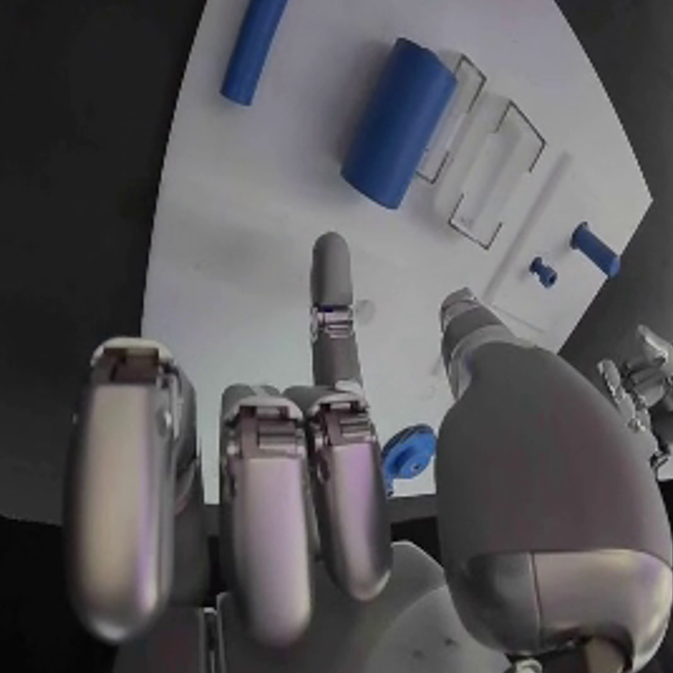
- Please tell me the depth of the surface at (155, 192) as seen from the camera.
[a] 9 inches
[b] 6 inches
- b
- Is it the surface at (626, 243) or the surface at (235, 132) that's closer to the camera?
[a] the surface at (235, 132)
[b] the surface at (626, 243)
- a
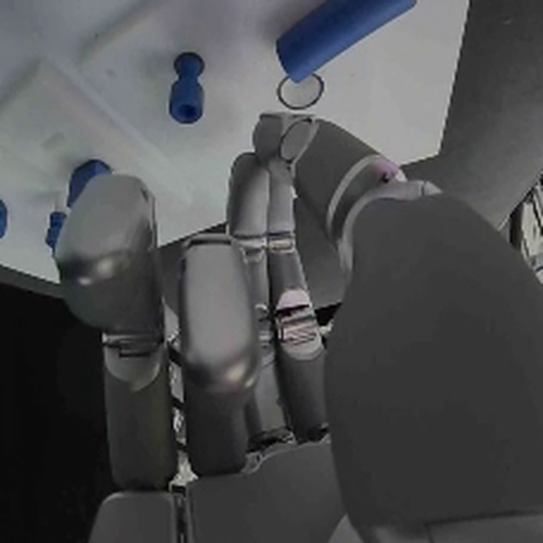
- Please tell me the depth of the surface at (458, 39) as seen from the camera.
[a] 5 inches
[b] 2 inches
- a
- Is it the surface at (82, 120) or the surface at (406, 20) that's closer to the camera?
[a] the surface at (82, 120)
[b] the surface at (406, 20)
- b
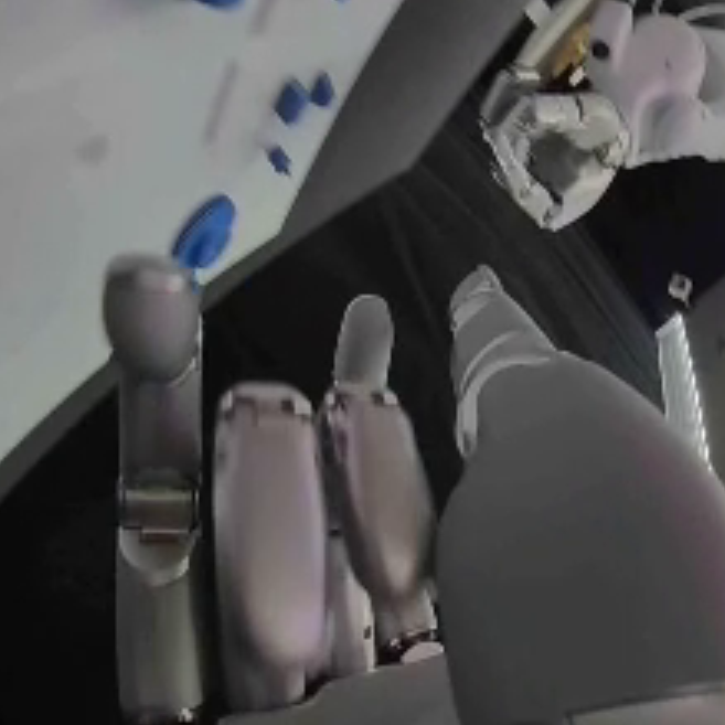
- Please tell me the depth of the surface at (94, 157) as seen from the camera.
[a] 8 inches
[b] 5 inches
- a
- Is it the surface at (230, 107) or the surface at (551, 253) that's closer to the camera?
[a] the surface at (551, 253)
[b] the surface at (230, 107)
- b
